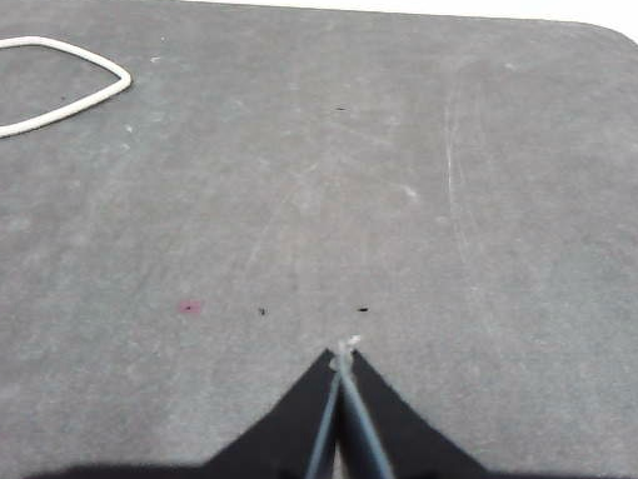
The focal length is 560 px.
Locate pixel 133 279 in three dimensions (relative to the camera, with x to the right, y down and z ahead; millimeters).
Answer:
(-98, 21, 304)

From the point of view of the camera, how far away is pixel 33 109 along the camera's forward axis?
1.464 ft

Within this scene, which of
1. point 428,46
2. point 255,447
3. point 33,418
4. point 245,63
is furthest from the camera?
point 428,46

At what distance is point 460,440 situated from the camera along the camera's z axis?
235mm

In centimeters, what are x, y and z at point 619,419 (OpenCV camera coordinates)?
(13.5, 8.1, 24.5)

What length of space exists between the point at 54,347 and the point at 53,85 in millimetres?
294

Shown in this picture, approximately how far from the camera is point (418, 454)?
3.25 inches

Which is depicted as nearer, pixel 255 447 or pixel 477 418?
pixel 255 447

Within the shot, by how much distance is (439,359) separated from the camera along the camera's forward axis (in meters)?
0.269

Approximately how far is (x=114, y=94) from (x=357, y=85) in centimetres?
20.8

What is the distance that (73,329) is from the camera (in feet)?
0.901

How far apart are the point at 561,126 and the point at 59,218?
0.393 m

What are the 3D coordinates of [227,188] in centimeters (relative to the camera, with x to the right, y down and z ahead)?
(-6.1, -3.4, 37.7)

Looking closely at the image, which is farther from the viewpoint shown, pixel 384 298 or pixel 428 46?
pixel 428 46

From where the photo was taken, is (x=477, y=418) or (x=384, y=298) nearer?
(x=477, y=418)

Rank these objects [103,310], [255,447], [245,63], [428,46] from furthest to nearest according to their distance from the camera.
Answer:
[428,46], [245,63], [103,310], [255,447]

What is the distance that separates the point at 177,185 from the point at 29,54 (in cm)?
26.4

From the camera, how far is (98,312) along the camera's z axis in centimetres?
28.4

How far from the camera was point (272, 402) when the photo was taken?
0.809ft

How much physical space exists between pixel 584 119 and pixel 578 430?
13.27 inches

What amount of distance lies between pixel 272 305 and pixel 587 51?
54.1 centimetres

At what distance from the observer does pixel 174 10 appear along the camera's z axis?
658 millimetres

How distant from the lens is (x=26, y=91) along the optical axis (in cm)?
46.9
